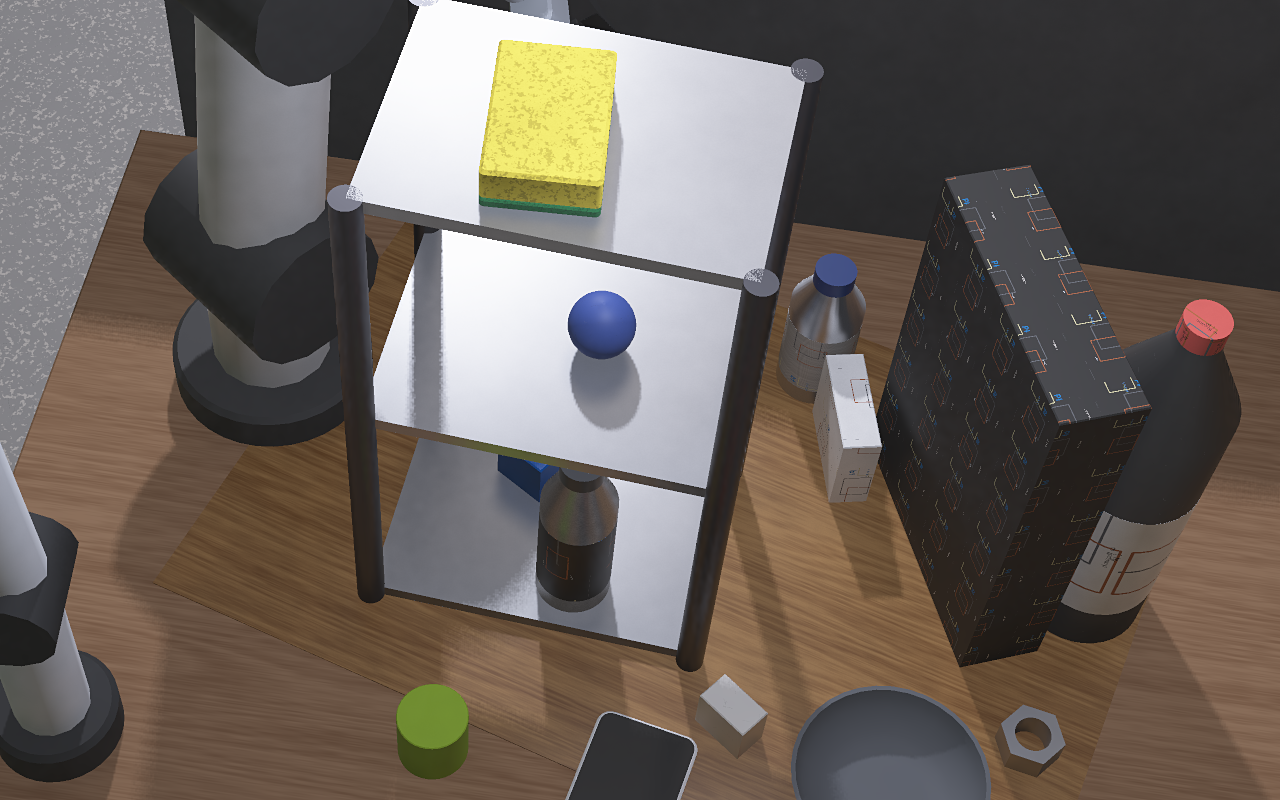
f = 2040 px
Input: Find the depth of the block at (731, 716).
Output: 1.33 m
Input: Find the depth of pixel (632, 150).
Output: 1.11 m
Input: Find the depth of the ball at (601, 324).
Output: 1.25 m
Input: Find the depth of pixel (966, 674).
Output: 1.41 m
Input: Find the depth of pixel (1256, 771).
Output: 1.38 m
Input: Find the depth of the box at (1003, 414).
Output: 1.25 m
Input: How far does pixel (1, 573) lie from the point of view of this shot?
Output: 1.14 m
Input: The bottle at (819, 325) — depth?
Output: 1.46 m
